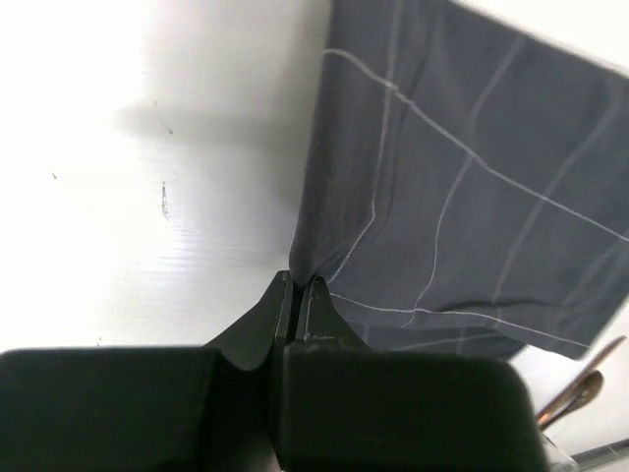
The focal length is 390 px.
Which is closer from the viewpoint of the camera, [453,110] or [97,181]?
[97,181]

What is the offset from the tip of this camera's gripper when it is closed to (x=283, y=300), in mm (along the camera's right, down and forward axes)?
(-3, 1, -36)

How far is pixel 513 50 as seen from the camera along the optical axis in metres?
0.203

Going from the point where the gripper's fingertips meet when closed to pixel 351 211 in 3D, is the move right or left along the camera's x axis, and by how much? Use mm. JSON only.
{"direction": "right", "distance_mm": 26}

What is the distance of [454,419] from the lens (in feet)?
0.099

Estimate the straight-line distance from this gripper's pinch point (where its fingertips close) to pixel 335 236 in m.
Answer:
0.071

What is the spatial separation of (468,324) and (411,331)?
5.1 cm

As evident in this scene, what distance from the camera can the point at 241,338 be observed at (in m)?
0.085

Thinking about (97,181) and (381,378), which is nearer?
(381,378)

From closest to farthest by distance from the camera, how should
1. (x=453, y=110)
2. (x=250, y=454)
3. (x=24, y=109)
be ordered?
(x=250, y=454), (x=24, y=109), (x=453, y=110)

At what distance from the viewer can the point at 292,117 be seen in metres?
0.183

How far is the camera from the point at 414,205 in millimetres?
227

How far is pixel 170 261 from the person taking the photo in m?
0.198

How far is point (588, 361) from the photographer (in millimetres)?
435

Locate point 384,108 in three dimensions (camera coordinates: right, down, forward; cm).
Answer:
(3.5, -6.6, 19.3)

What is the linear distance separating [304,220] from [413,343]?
0.141 meters

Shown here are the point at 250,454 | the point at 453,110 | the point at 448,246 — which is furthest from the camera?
the point at 448,246

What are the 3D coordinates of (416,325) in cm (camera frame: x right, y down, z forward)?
(7.2, 6.1, 27.3)

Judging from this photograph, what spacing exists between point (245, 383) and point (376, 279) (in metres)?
0.201

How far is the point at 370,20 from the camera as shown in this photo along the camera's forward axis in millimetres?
168

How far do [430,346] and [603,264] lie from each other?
15.6 centimetres

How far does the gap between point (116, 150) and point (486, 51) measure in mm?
187

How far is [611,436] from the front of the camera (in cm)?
58.9

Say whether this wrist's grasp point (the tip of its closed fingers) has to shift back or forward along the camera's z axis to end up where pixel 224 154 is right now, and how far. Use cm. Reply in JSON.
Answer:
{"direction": "forward", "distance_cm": 3.2}

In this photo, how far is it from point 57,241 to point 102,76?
3.04 inches

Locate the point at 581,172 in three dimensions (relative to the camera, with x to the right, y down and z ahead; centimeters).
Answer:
(17.9, -4.5, 25.6)

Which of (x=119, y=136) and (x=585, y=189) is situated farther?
(x=585, y=189)
